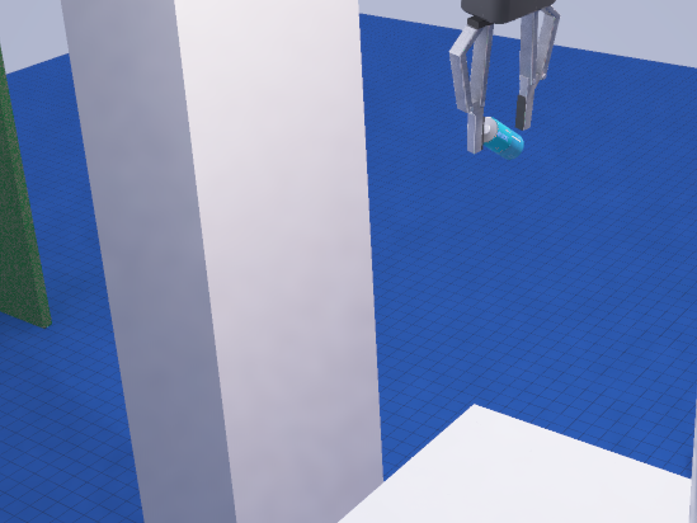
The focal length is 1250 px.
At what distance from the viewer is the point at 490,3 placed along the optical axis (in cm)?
105.2

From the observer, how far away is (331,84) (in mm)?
1755

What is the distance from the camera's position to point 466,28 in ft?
3.521

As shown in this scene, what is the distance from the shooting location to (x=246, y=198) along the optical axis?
1.667 m

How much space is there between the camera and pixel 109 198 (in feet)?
5.589

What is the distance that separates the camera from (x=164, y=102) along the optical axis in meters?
1.560
